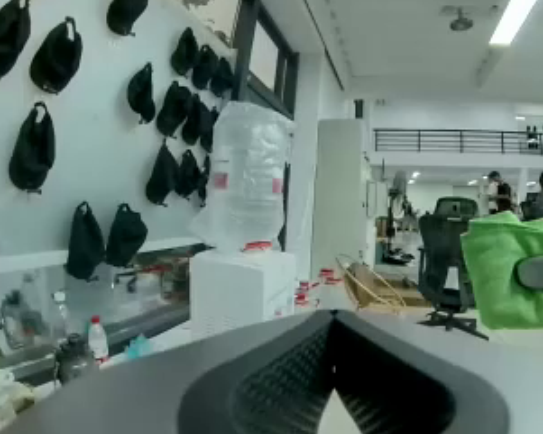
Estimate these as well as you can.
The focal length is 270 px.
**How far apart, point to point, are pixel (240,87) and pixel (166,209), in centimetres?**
Roughly 88.2 centimetres.

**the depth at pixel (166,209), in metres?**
Roughly 1.367 metres.

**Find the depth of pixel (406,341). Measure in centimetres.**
Roughly 8.1 centimetres.

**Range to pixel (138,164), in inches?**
Roughly 46.3 inches.

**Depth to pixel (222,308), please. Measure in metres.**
Roughly 0.882 metres.

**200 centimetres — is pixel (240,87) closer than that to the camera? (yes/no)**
Yes.

